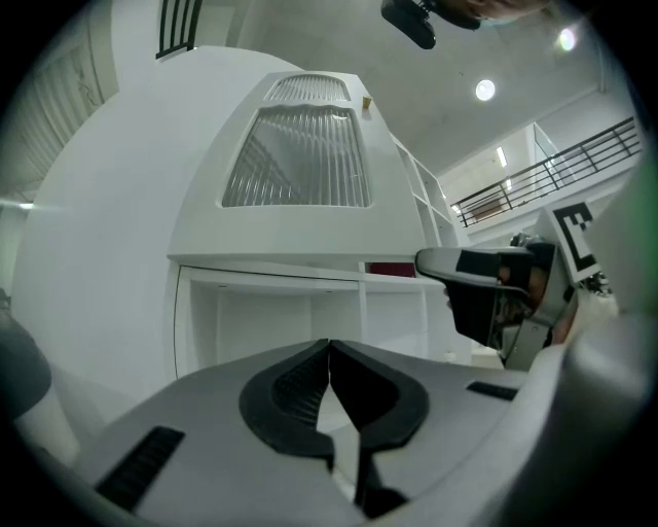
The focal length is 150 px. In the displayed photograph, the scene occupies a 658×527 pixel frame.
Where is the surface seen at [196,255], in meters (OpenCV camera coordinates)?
(-0.143, -0.008, 0.140)

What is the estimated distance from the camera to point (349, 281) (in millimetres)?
266

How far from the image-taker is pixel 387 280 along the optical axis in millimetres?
319

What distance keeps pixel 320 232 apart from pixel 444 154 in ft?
21.738

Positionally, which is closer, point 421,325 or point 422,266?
point 422,266

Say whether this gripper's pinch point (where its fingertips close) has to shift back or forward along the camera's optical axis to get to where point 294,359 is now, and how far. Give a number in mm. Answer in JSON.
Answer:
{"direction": "back", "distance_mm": 34}

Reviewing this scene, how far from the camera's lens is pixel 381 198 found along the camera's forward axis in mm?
171

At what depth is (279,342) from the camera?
0.390 m

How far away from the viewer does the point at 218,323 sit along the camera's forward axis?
1.072ft

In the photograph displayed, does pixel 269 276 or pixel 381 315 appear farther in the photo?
pixel 381 315

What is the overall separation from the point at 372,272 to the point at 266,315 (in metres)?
0.390

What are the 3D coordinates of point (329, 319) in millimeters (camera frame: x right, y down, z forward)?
(3, 132, 350)

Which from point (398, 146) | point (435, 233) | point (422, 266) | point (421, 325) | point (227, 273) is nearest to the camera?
point (422, 266)

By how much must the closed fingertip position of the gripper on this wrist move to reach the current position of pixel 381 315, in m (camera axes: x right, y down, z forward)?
(0.215, 0.164, 0.497)

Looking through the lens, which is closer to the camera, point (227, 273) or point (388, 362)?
point (388, 362)

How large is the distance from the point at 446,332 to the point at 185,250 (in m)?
1.024

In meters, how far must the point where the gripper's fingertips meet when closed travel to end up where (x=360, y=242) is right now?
0.091

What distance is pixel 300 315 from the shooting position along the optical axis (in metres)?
0.438

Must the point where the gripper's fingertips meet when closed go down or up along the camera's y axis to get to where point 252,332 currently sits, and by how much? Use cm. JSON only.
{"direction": "down", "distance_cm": 13.0}

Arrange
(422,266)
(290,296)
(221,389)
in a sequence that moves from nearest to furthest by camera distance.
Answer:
(221,389) → (422,266) → (290,296)

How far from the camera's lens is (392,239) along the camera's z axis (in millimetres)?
159

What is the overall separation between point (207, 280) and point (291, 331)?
30.9cm

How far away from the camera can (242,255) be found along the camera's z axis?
14.7 centimetres

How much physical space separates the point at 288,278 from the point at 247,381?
16.3 cm

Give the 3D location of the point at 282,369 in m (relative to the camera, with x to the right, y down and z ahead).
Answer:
(-0.022, 0.052, 0.066)

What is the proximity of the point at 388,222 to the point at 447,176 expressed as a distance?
7.049 metres

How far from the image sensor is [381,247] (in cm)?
15.6
